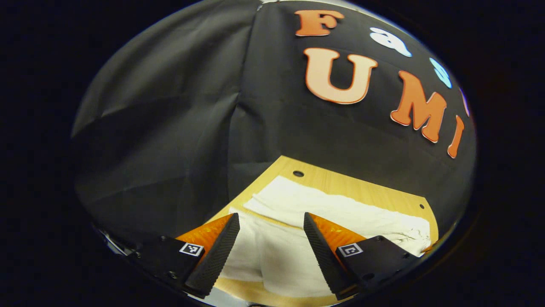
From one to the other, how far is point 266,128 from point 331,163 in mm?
420

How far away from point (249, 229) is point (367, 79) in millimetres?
779

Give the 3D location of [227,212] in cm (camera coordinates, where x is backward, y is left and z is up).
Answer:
(-36.4, 13.7, -19.2)

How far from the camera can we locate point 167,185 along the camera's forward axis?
459mm

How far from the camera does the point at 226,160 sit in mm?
735

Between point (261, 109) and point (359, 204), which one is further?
point (261, 109)

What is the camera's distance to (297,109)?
2.120 feet

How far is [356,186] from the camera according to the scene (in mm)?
615

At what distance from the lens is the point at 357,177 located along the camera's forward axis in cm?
67.6

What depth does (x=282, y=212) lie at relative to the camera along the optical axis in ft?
1.296

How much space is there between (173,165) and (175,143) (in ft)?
0.351

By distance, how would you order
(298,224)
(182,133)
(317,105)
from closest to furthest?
1. (298,224)
2. (182,133)
3. (317,105)

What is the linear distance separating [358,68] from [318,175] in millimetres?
637

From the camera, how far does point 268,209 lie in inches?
15.63

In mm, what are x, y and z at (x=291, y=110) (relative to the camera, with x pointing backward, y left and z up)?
(-661, -95, 271)

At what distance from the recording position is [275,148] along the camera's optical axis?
801 millimetres

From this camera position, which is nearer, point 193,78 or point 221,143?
point 193,78

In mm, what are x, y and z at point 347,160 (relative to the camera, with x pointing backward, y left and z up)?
(-661, -405, -24)

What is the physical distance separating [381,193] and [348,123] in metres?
0.491

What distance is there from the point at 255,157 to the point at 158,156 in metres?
0.542

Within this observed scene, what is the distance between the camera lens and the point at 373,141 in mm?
540

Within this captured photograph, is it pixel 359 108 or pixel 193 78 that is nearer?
pixel 193 78

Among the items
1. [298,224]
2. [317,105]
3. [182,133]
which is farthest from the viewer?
[317,105]
